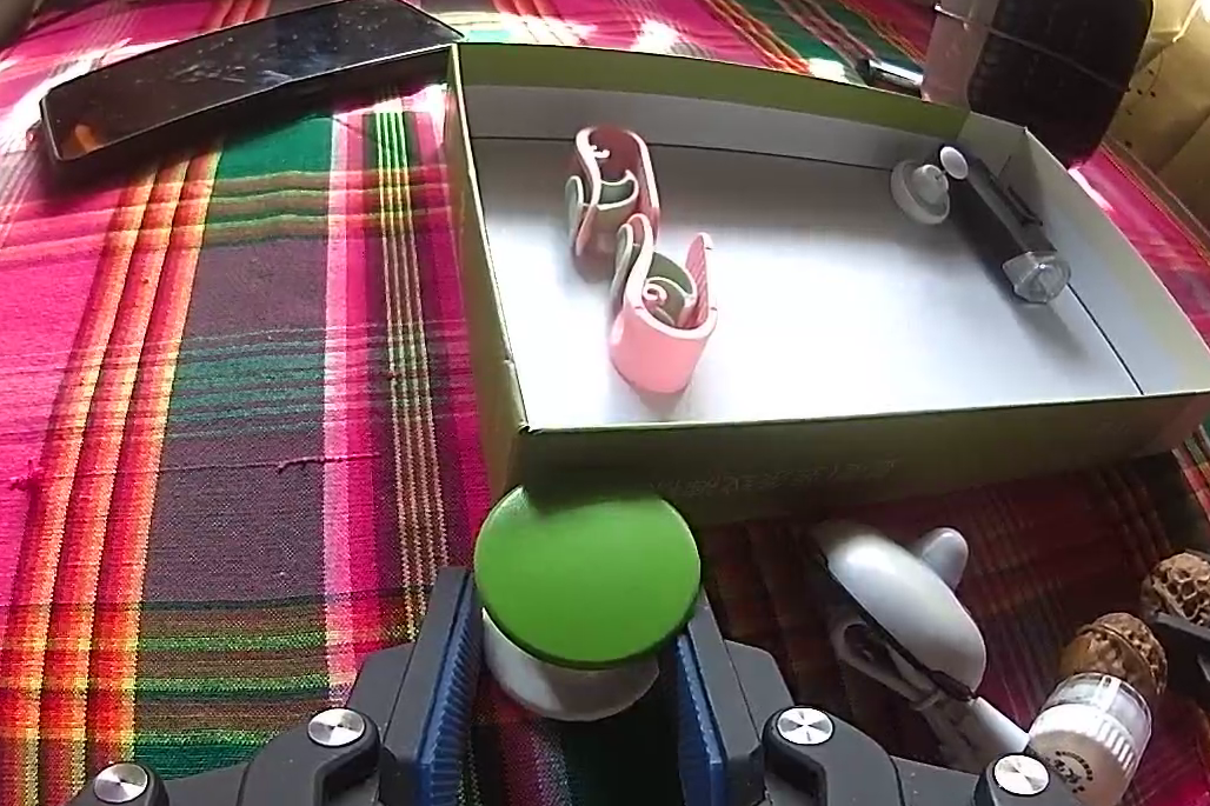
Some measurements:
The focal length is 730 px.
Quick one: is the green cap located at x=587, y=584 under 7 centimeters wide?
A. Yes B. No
A
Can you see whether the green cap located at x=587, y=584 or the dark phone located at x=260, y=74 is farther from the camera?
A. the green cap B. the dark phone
B
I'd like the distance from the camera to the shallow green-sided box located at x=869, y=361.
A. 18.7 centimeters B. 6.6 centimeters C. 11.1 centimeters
A
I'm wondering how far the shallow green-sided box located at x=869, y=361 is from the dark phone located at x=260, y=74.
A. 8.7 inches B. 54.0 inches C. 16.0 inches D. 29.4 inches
A
